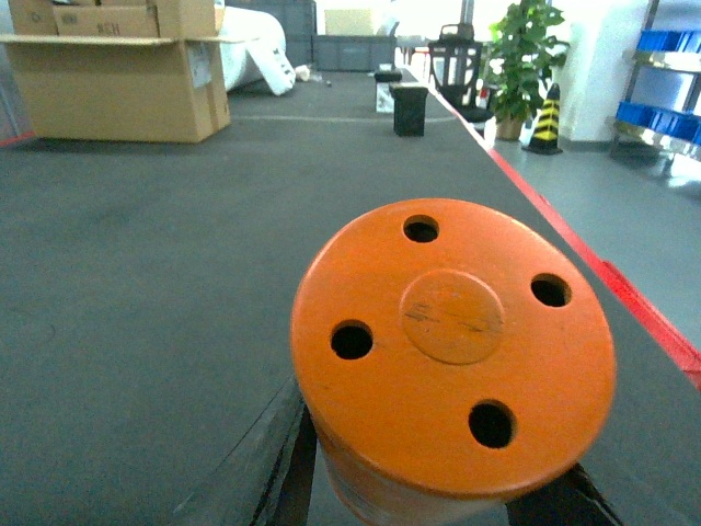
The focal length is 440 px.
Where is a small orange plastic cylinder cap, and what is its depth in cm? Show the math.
Location: (454, 358)
Edges: (403, 201), (502, 502)
Apparent size = √((502 − 403)² + (502 − 201)²) = 317 px
Physical size ≈ 4.8 cm
Distance from the camera = focal length × physical size ÷ apparent size = 440 × 4.8 ÷ 317 = 6.7 cm
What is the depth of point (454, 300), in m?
0.065
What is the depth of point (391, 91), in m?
1.250
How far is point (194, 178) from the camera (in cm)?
92.4
